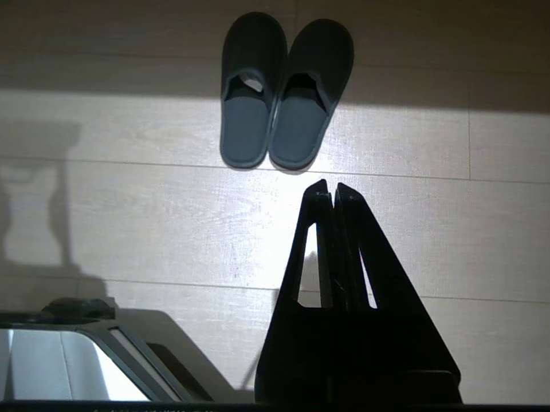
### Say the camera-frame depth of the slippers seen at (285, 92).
About 0.626 m

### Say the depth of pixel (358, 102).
About 0.631 m

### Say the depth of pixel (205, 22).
About 0.675 m

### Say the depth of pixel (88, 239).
About 0.633 m

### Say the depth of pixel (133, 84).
About 0.668 m

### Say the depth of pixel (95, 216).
About 0.638 m

